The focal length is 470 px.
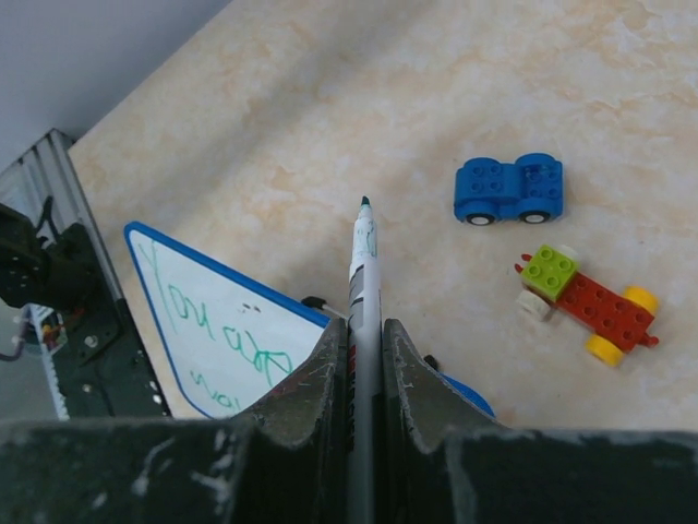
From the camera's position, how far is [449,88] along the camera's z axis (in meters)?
0.50

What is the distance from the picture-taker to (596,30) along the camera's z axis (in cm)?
45.5

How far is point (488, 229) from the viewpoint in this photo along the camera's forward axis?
1.425ft

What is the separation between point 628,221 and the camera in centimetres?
38.5

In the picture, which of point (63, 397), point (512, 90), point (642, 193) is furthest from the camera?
point (63, 397)

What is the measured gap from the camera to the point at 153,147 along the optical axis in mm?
666

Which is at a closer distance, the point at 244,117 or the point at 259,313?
the point at 259,313

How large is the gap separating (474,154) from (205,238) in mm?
325

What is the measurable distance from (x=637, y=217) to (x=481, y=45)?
25.3 cm

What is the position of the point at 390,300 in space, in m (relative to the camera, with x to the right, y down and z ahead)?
(0.041, 0.037, 0.451)

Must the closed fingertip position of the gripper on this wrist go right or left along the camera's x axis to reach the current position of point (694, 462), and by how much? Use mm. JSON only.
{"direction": "right", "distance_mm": 17}

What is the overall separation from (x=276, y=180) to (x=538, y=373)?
35.3 cm

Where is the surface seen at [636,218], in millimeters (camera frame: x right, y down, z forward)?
(245, -37, 383)

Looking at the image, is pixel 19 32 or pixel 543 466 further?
pixel 19 32

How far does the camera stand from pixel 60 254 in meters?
0.64

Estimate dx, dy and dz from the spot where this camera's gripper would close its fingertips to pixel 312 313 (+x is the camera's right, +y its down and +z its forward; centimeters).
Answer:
(-2.7, 0.8, 11.9)

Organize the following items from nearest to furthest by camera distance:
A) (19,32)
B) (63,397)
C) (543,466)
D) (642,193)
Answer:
(543,466)
(642,193)
(63,397)
(19,32)

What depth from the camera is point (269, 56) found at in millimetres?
633

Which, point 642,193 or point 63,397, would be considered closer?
point 642,193

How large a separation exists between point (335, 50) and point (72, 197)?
42.7cm

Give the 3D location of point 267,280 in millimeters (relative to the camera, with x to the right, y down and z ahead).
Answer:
(-87, 19, 517)

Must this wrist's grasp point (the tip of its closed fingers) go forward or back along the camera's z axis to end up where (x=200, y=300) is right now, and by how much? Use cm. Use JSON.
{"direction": "forward", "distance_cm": 19.6}

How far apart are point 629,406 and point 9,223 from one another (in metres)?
0.62

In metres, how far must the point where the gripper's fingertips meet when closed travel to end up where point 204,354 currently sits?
0.28

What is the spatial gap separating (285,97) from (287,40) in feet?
0.31

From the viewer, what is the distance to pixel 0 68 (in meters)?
0.68

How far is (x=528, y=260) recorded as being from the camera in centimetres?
38.9
